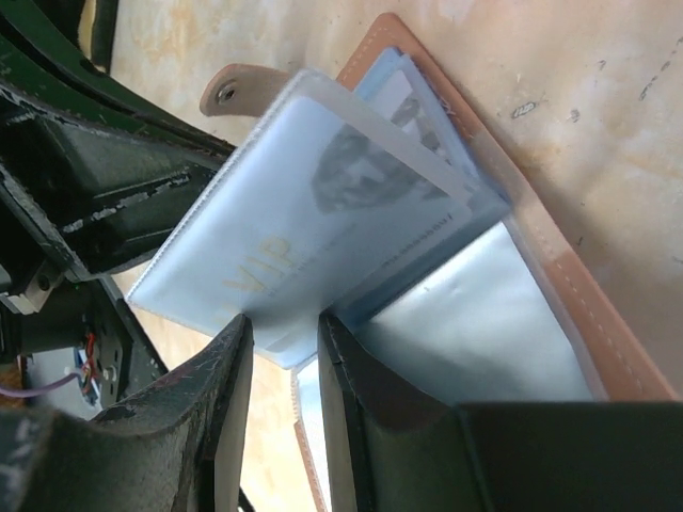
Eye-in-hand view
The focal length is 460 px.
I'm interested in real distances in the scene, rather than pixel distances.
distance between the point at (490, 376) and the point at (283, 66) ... 0.150m
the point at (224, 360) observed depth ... 0.100m
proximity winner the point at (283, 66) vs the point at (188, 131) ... The point at (188, 131)
